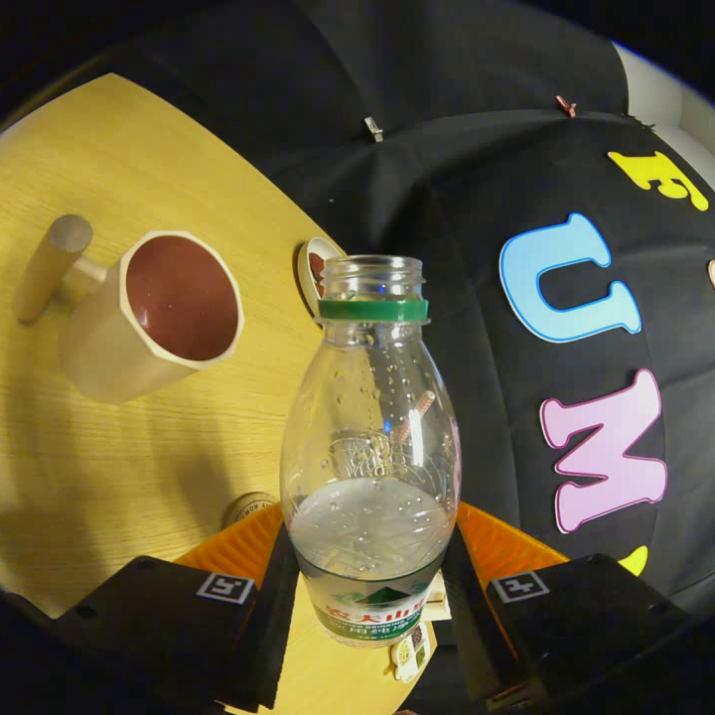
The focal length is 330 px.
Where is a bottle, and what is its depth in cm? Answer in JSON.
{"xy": [369, 463], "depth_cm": 9.0}
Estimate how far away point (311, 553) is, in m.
0.094
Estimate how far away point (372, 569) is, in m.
0.088
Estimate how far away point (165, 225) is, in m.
0.298
